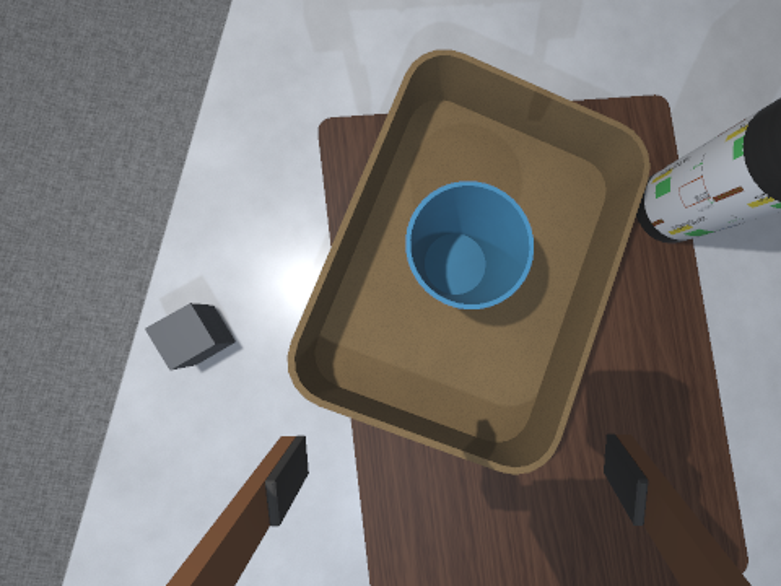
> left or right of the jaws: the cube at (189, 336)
left
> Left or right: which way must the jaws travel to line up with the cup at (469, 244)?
right
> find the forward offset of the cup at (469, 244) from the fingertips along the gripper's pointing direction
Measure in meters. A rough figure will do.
0.24m
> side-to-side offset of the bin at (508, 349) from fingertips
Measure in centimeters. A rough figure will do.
5cm to the right
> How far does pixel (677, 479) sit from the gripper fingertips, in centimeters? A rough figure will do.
33cm
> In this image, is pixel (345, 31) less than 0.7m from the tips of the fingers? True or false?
true
